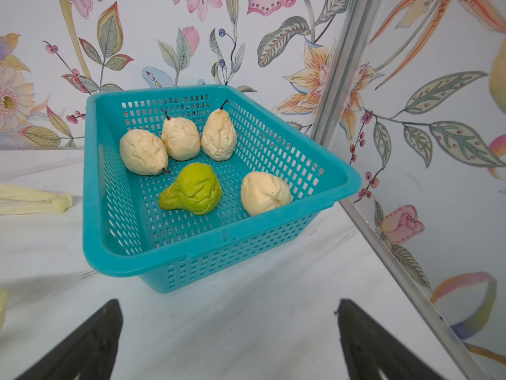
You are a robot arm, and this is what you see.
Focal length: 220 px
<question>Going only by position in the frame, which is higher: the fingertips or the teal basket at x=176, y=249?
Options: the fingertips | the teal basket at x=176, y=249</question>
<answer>the teal basket at x=176, y=249</answer>
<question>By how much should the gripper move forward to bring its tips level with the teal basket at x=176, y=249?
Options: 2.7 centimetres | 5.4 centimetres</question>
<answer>5.4 centimetres</answer>
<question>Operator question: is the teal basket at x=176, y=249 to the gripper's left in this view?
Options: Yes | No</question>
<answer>Yes</answer>
